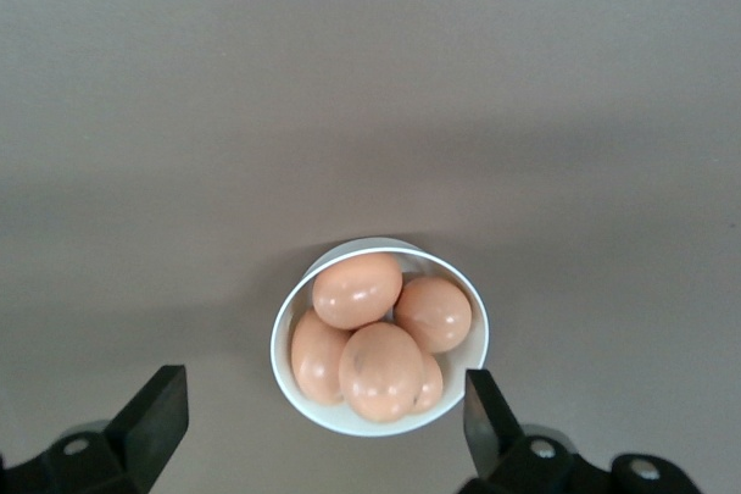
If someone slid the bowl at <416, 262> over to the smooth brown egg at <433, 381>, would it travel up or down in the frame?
Down.
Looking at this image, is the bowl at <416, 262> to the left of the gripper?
No.
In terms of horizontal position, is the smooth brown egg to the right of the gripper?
Yes.
